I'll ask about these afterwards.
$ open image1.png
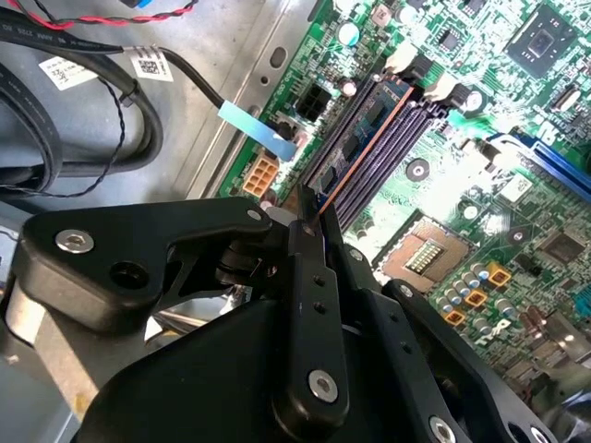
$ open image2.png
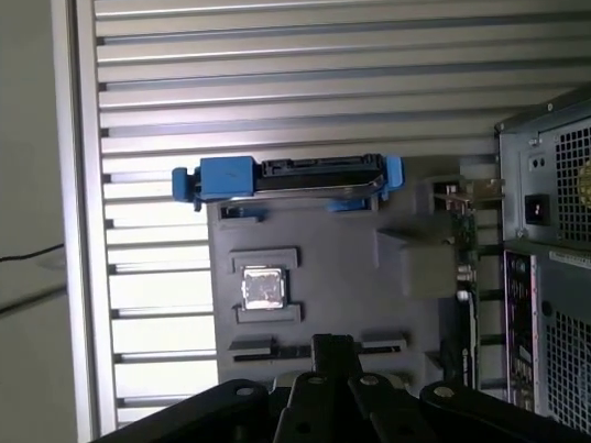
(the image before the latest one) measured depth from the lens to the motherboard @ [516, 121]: 0.172 m.
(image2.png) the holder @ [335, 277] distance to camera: 0.370 m.
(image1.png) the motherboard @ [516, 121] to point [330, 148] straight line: 0.090 m.
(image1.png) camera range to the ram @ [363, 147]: 0.132 m.
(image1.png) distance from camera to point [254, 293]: 0.108 m.
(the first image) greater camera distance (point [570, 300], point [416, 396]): Point [570, 300].
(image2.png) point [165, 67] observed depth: 0.375 m.
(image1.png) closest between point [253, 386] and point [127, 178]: Point [253, 386].
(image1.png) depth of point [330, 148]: 0.169 m.
